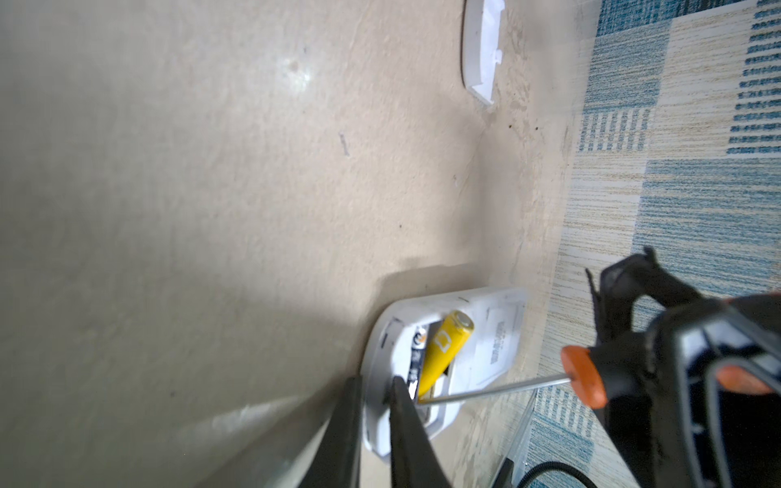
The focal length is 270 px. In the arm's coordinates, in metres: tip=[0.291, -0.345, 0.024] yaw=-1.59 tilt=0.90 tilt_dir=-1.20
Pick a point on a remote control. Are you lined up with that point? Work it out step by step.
Remote control: at (486, 306)
Where the gripper would land if it went straight down: (372, 393)
Offset right in the image ≈ 0.065 m
Offset up in the image ≈ 0.012 m
Image right, in the arm's axes = (cos(yaw), sin(yaw)) = (cos(-1.59), sin(-1.59)) = (-0.019, -1.000)
Image up, in the arm's axes = (-sin(yaw), cos(yaw)) = (1.000, -0.019)
Move = offset right · image right + offset up · image up = 0.065 · (-0.019, -1.000) + 0.012 · (1.000, -0.019) = (0.011, -0.065) m
Goal = tip + move = (0.291, -0.345) + (0.011, -0.065) = (0.302, -0.410) m
Distance to move = √(0.011² + (-0.065)²) = 0.066 m
Lined up (within 0.02 m)? 0.066 ≥ 0.02, so no
